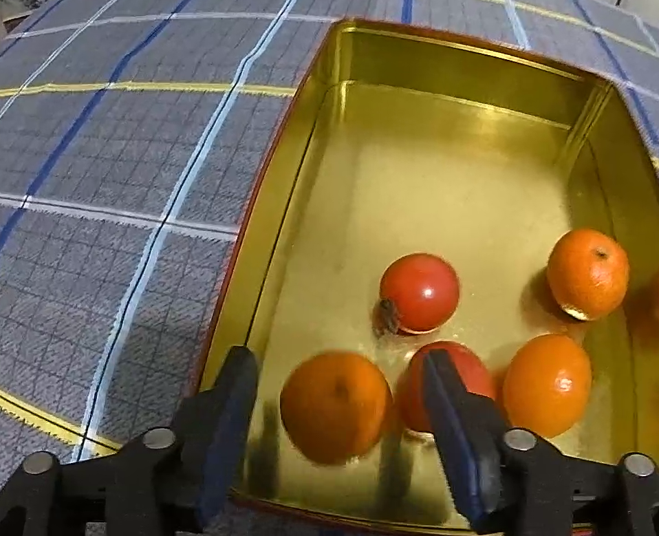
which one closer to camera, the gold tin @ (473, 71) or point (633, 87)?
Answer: The gold tin @ (473, 71)
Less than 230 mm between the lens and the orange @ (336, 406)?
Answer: Yes
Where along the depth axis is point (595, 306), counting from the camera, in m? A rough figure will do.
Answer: ~0.15 m
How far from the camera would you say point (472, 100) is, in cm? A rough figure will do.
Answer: ~24 cm
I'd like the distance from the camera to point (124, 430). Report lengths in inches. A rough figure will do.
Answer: ~6 in
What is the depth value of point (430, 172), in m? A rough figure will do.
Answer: ~0.21 m
